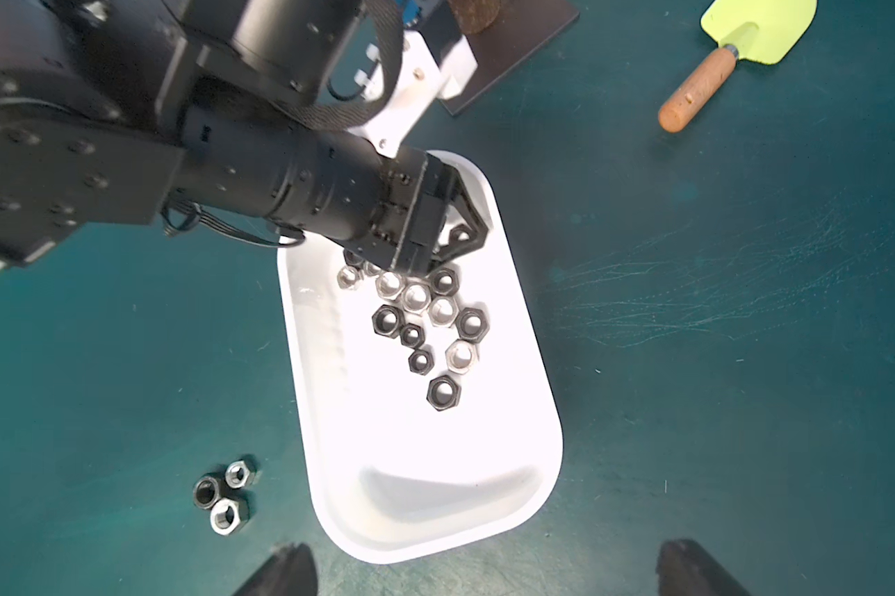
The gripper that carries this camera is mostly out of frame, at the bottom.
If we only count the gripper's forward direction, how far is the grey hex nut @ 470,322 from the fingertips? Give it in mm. 273 mm.
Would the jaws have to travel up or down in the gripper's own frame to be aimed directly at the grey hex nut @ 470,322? Down.
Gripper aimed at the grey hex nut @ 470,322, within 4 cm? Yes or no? No.
